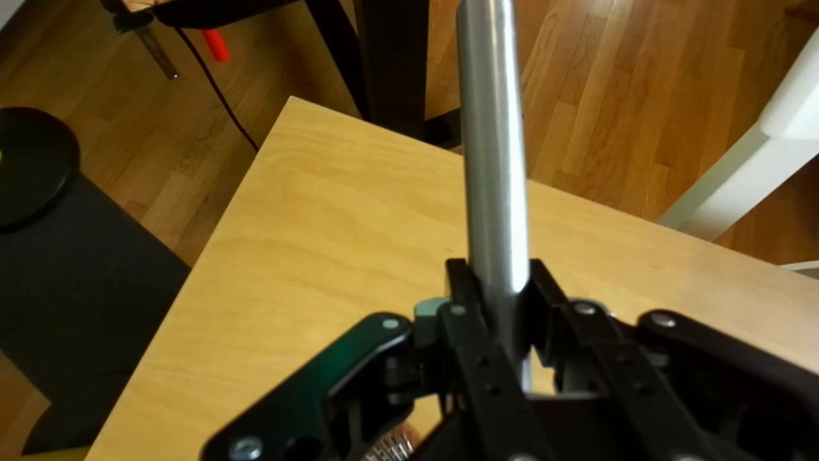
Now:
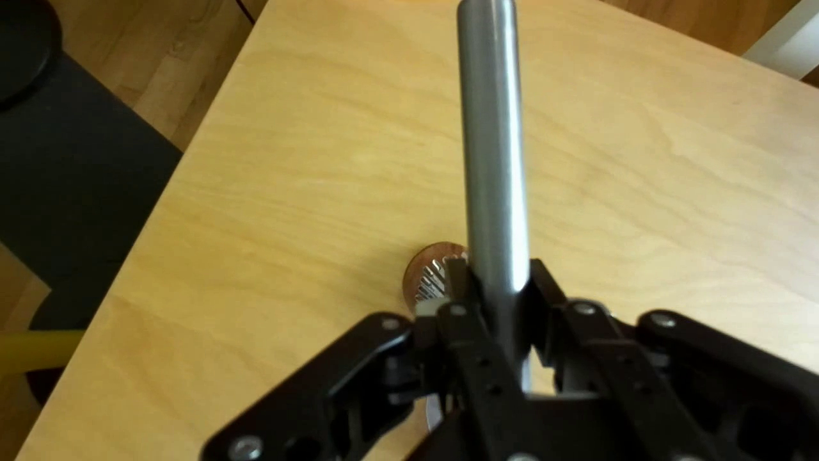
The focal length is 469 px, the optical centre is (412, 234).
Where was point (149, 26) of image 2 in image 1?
[159, 146]
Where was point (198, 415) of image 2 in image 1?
out of view
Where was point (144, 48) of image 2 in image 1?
[154, 166]
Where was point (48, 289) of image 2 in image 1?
[48, 403]
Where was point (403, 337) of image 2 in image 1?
on the gripper
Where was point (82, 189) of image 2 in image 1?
[87, 302]
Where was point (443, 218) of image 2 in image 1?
hidden
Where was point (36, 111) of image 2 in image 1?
[50, 229]
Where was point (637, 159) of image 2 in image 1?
hidden
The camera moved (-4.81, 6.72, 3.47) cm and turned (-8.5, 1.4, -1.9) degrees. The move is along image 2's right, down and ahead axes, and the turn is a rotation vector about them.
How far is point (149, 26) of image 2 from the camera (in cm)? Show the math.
Same point in image 1: (159, 146)
Lens distortion: small
Without the rotation = (159, 146) rotated by (8.5, -1.4, 1.9) degrees = (137, 60)
Shift in y = 60 - 26 = 34 px
Pixels from centre = 60 - 234 = -174 px
Depth = (focal length * move down - pixels from centre * move ahead) / shift = (469 * 6.72 - (-174) * 3.47) / 34 = (3151.68 - (-603.78)) / 34 = 3755.46 / 34 = 110.5 cm
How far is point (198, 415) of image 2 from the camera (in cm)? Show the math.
Same point in image 1: out of view, so can't triangulate
Depth ~ 26.4 cm
